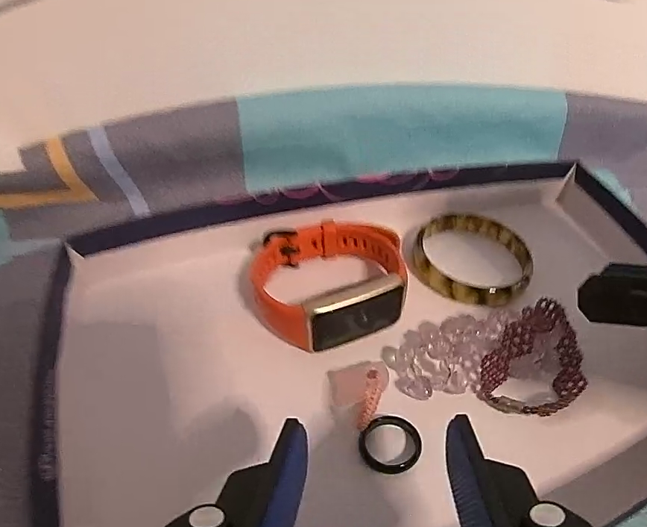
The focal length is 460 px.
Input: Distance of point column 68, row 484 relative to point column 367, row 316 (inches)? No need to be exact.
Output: Point column 367, row 316 and point column 68, row 484 sit about 5 inches from each other.
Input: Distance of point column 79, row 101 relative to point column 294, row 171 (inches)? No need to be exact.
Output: Point column 294, row 171 and point column 79, row 101 sit about 6 inches from each other.
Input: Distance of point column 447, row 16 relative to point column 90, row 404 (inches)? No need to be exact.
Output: Point column 90, row 404 and point column 447, row 16 sit about 12 inches from each other.
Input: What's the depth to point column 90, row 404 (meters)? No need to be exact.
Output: Measured from the camera, point column 90, row 404 is 0.16 meters away.
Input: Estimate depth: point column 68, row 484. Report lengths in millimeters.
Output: The camera is separated from point column 68, row 484 by 124 millimeters.
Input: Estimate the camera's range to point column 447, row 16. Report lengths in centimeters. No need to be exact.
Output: Point column 447, row 16 is at a depth of 27 centimeters.
